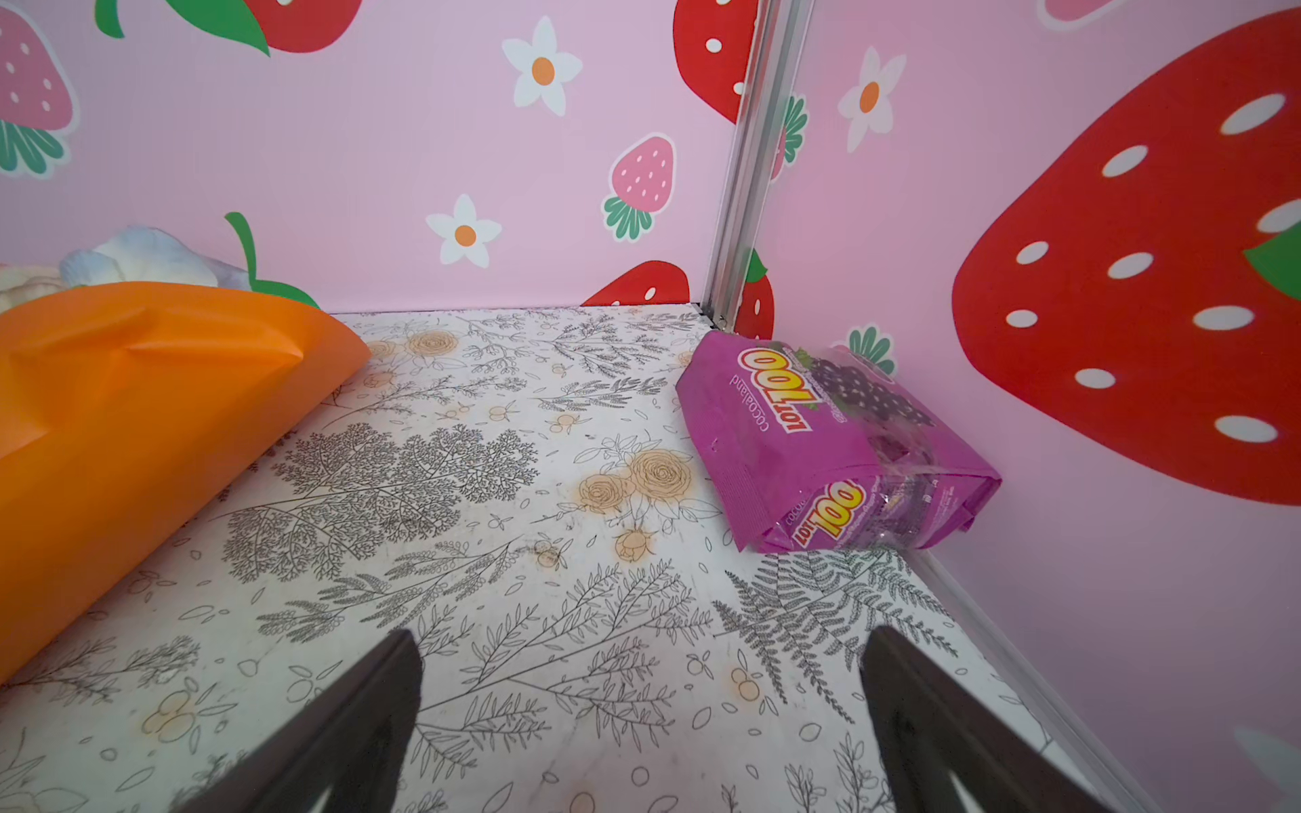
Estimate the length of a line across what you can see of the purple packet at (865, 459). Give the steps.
Actual span ≈ 18.4 cm
Opposite edges: (689, 434), (1001, 479)
Apparent span = sqrt((1001 - 689)^2 + (479 - 434)^2) = 315 px
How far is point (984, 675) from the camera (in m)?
0.216
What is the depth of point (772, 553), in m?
0.255
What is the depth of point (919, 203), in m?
0.307
